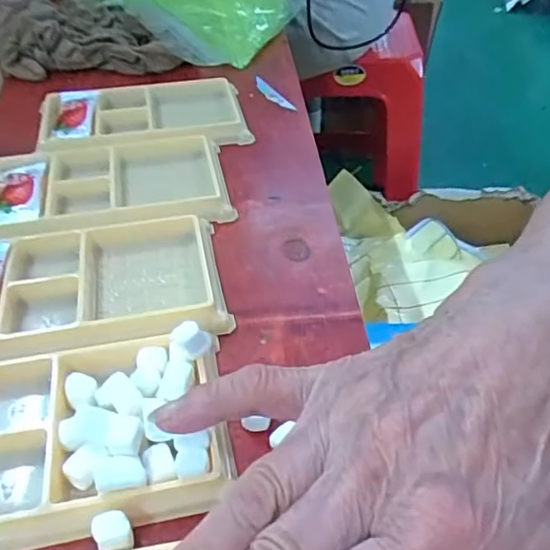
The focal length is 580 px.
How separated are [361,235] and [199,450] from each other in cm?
85.7

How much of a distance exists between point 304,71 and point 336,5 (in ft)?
0.402

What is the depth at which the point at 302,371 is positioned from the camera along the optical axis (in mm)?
195

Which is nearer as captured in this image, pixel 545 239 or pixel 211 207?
pixel 545 239

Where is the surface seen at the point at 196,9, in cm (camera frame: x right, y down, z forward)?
(-6.3, -21.4, 46.3)

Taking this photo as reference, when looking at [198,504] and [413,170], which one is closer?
[198,504]

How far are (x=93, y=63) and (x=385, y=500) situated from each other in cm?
40.3

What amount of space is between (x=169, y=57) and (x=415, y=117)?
0.835 m

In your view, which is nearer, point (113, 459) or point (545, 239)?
point (113, 459)

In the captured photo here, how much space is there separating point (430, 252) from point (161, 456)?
0.869 m

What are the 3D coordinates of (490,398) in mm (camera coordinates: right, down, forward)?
(62, 36, 167)

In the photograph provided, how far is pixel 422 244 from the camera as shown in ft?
3.336

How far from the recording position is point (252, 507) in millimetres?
165

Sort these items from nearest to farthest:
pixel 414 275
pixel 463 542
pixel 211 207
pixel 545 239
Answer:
1. pixel 463 542
2. pixel 545 239
3. pixel 211 207
4. pixel 414 275

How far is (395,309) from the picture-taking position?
879 millimetres

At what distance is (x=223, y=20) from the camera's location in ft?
1.495

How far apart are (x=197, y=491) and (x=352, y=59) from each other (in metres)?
0.892

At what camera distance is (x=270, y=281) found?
28.1cm

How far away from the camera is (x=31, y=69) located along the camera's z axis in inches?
17.14

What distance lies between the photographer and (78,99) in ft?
1.276

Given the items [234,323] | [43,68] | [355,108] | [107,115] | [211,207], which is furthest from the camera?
[355,108]

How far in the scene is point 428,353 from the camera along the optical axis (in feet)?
0.605

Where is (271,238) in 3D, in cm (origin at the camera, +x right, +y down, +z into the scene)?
(-0.2, -1.9, 30.6)
